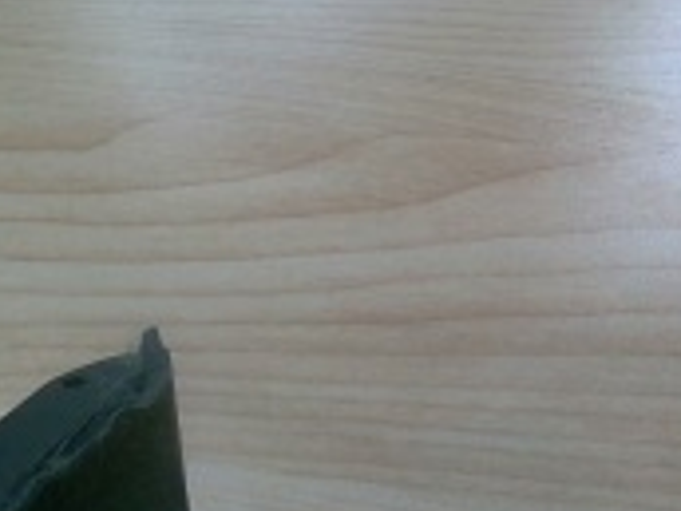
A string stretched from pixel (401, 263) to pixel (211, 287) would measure 3.6 centimeters.
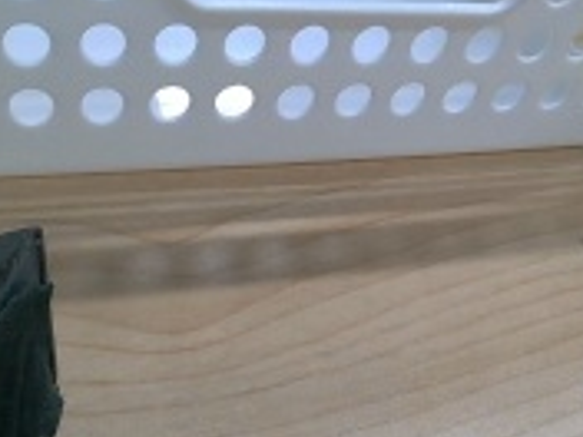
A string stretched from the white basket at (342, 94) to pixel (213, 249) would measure 4.9 centimeters.
